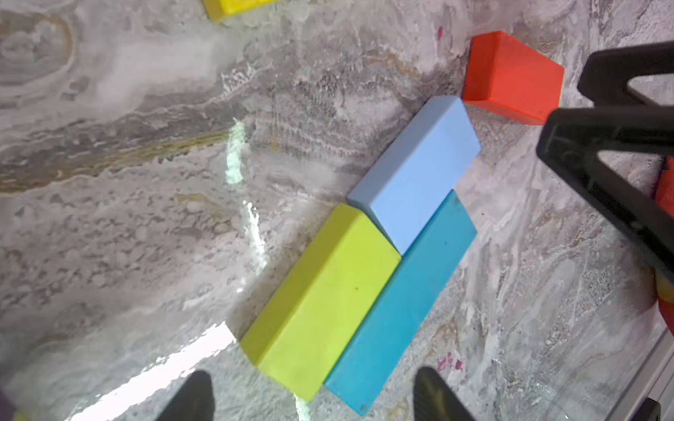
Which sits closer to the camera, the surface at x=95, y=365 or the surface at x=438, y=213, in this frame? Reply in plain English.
Looking at the surface at x=95, y=365 and the surface at x=438, y=213, what sits nearer the lens is the surface at x=95, y=365.
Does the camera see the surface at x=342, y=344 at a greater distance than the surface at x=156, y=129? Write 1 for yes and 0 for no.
1
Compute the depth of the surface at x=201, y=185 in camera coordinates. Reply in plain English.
By my estimate, the surface at x=201, y=185 is 11.6 cm from the camera.
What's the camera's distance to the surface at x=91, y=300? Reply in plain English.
From the viewpoint of this photo, the surface at x=91, y=300 is 10.5 cm away.
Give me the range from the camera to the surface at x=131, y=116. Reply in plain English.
The surface at x=131, y=116 appears at a camera distance of 10.0 cm.
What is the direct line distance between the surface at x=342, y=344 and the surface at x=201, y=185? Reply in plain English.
From the surface at x=342, y=344 to the surface at x=201, y=185 it is 7.5 cm.
